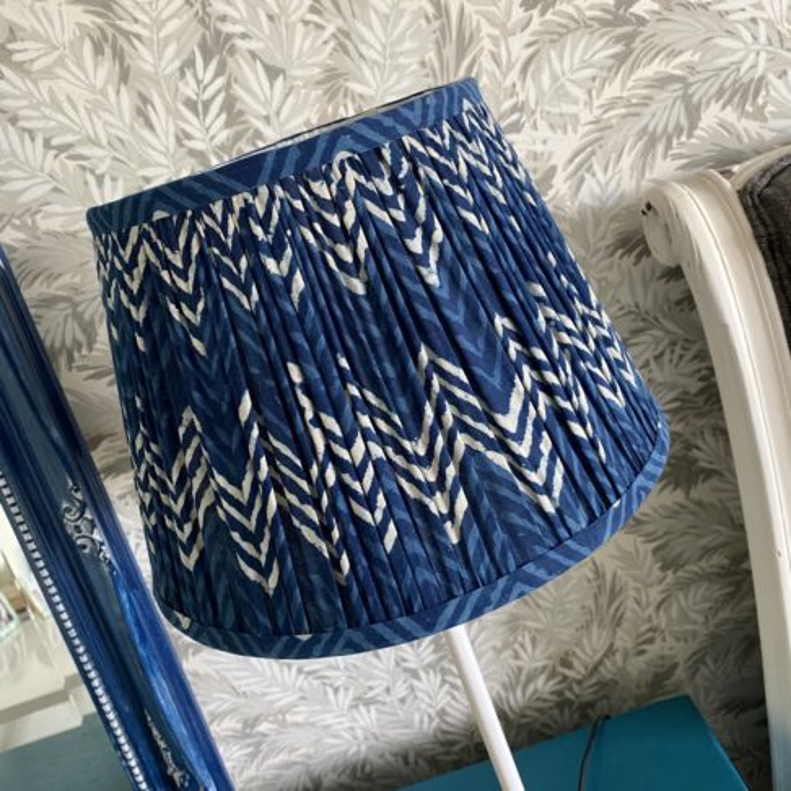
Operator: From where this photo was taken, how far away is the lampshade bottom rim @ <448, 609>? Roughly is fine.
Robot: Approximately 77 cm
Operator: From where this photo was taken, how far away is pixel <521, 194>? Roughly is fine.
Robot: Approximately 83 cm
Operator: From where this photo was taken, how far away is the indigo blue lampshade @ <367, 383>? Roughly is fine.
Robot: Approximately 76 cm
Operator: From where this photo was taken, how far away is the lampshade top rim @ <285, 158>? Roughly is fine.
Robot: Approximately 75 cm
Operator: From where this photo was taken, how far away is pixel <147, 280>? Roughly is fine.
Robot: Approximately 79 cm
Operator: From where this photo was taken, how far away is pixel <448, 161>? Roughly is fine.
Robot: Approximately 78 cm
